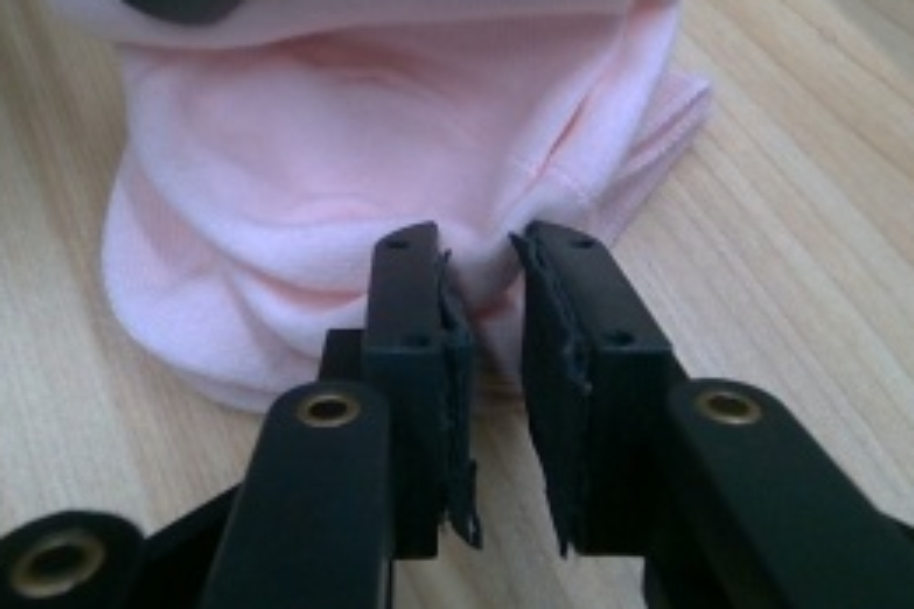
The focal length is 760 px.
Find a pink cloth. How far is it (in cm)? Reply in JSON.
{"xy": [435, 82], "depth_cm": 10.0}
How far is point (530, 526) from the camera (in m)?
0.110
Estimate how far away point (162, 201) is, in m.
0.105
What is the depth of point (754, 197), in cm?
13.8
